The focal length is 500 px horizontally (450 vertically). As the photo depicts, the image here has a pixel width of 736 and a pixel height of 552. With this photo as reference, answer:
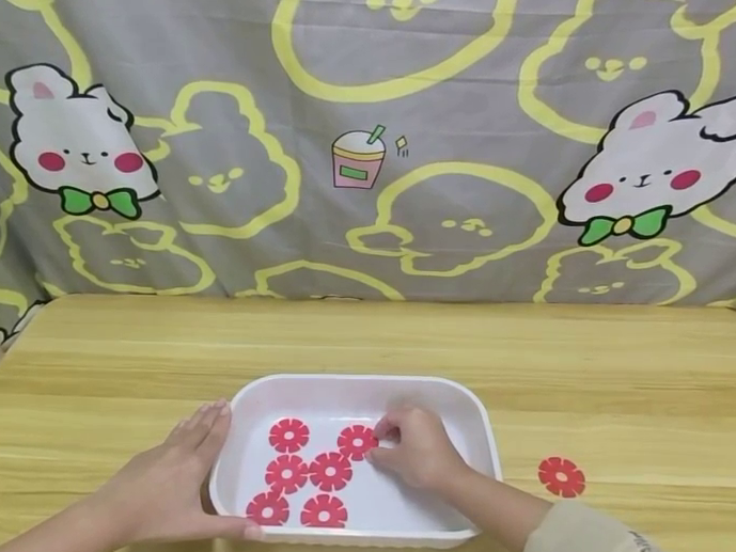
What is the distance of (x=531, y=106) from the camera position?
47.4 cm

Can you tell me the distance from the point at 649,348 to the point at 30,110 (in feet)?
2.461

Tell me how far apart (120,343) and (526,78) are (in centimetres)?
56.1

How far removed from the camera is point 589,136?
50.8 cm

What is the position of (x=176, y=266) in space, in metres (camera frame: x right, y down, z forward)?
(-0.251, -0.014, 0.637)

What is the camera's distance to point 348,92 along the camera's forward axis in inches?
18.00

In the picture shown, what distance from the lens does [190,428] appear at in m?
0.445

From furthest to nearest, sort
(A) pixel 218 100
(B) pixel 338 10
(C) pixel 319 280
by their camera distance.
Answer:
(C) pixel 319 280
(A) pixel 218 100
(B) pixel 338 10

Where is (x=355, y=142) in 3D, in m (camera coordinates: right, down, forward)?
(-0.013, -0.148, 0.494)

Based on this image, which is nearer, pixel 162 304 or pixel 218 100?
pixel 218 100

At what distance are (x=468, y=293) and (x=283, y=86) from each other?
367mm

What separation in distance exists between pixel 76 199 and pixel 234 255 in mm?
194

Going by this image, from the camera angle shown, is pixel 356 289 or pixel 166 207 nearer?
pixel 166 207

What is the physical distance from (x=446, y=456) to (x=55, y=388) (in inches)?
17.66

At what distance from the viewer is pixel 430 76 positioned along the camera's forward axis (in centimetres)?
45.5

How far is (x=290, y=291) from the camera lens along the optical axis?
67.3cm

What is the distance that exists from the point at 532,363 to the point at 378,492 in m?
0.248

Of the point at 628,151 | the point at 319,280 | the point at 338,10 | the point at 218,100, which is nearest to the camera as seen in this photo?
the point at 338,10

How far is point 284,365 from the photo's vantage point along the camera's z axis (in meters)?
0.594

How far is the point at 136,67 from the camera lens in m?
0.431

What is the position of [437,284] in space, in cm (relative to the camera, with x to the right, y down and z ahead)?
(8.9, 1.2, 64.8)

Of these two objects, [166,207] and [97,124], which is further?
[166,207]

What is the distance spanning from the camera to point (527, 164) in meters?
0.522
